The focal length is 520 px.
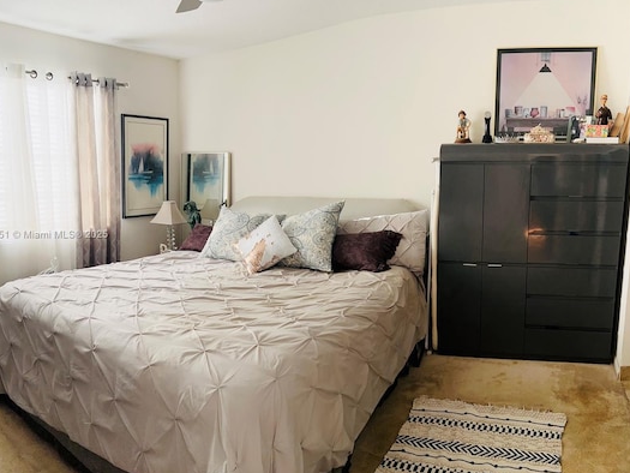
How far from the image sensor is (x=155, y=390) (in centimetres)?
187

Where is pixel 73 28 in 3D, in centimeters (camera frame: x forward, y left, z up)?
(406, 184, 159)

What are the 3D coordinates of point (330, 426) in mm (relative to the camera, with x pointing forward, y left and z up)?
(1999, -61, -732)

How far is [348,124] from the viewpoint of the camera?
4.26 m

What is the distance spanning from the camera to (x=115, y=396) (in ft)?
6.63

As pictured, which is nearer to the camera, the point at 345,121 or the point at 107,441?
the point at 107,441

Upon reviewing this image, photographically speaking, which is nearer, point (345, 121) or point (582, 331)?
point (582, 331)

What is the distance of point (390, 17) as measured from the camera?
399 centimetres

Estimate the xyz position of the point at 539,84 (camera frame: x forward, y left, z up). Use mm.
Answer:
(3658, -1613, 1091)

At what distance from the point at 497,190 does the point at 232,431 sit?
2.50 meters

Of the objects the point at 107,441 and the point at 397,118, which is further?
the point at 397,118

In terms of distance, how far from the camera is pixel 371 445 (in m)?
2.52

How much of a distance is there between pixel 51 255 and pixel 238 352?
121 inches

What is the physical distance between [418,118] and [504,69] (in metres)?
0.71

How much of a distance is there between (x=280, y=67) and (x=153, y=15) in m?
1.18

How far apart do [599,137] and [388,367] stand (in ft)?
6.86

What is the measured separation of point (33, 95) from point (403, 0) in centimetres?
289

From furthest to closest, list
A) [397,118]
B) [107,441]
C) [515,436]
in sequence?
[397,118] > [515,436] > [107,441]

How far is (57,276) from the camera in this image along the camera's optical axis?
3116 millimetres

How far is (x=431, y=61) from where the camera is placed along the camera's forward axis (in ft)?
12.8

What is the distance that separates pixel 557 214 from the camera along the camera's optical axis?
11.0ft

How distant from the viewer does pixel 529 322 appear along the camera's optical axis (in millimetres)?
3491

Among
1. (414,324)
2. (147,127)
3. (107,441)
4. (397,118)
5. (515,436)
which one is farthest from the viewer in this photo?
(147,127)
